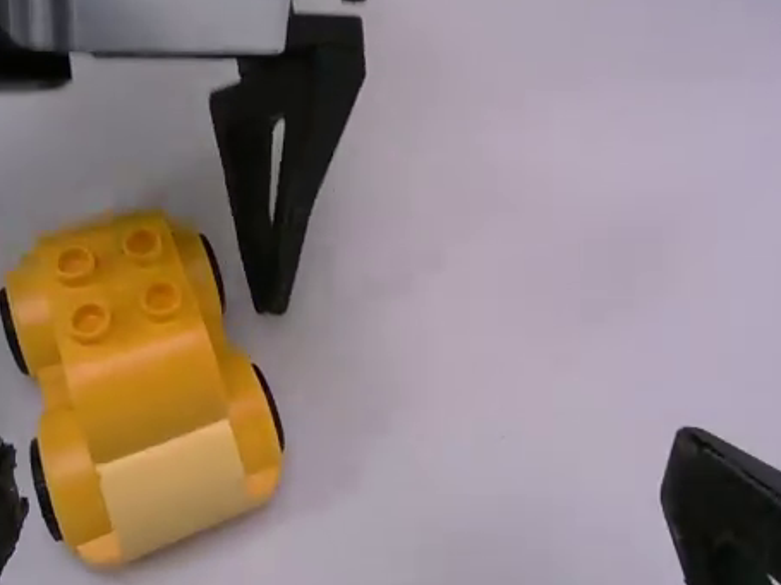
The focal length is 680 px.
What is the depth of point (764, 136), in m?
0.31
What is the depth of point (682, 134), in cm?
30.5
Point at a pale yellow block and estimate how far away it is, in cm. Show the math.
Position in the image: (174, 489)
Edge pixels: (111, 514), (241, 465)
Span in the image = √((241 - 111)² + (514 - 465)²) = 139 px
True span ≈ 3.1 cm
Distance = focal length · true span / span in the image = 680 · 3.1 / 139 = 15.2 cm
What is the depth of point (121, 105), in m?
0.27
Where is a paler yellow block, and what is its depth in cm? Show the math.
Position in the image: (158, 443)
Edge pixels: (88, 225), (181, 538)
Span in the image = √((181 - 88)² + (538 - 225)²) = 327 px
True span ≈ 8.2 cm
Distance = focal length · true span / span in the image = 680 · 8.2 / 327 = 17.1 cm
